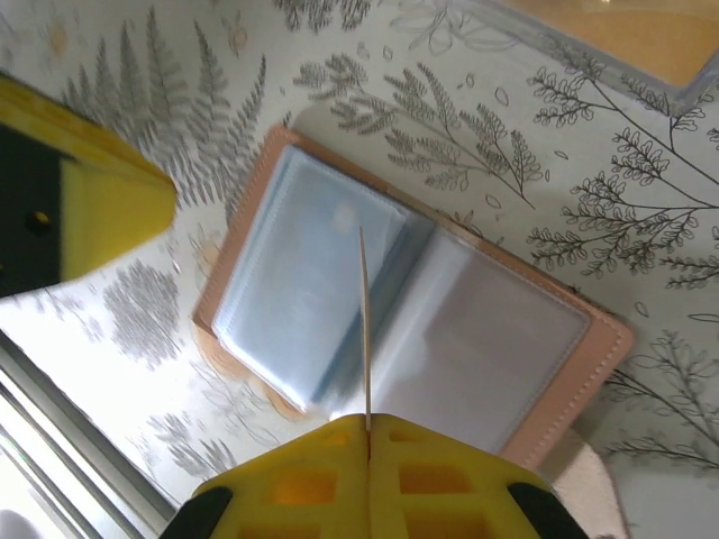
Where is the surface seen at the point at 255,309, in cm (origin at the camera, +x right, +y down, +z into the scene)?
(-4.7, 1.8, 19.2)

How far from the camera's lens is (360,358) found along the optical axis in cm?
17.7

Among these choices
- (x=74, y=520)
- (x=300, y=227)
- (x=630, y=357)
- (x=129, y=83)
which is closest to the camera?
(x=630, y=357)

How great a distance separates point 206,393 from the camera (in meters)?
0.229

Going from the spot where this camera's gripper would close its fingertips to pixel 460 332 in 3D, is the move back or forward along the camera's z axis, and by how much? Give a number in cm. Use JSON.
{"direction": "forward", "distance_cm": 6.6}

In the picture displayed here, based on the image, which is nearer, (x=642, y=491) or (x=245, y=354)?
(x=642, y=491)

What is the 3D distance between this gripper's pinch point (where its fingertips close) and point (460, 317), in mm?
76

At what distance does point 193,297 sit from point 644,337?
19.8cm

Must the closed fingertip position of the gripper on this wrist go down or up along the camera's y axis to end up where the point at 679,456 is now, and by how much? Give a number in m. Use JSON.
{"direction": "down", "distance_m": 0.028}

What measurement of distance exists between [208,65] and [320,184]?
8.8 centimetres

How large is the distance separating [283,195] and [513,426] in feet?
0.409

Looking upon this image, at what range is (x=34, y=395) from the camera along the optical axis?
29.3 centimetres

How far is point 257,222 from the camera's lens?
0.192 meters

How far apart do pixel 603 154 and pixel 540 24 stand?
0.160 ft

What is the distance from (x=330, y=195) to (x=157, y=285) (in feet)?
0.396

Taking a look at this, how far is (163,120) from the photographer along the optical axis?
21.8 cm

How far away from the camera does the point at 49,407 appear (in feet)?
0.942

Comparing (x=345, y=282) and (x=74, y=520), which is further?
(x=74, y=520)

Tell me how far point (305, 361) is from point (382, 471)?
12.1 cm

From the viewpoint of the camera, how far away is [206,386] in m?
0.229

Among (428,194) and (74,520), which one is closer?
(428,194)

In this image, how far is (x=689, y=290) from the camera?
0.458 ft

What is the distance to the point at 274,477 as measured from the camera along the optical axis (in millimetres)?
68

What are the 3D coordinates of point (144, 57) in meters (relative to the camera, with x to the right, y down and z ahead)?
(-0.110, -0.106, 0.218)

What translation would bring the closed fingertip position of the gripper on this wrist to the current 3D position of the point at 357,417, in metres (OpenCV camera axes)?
(-0.002, -0.006, -0.006)

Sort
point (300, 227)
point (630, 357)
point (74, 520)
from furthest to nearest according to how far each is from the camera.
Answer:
point (74, 520)
point (300, 227)
point (630, 357)

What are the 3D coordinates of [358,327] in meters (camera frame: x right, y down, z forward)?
(-0.002, 0.023, 0.173)
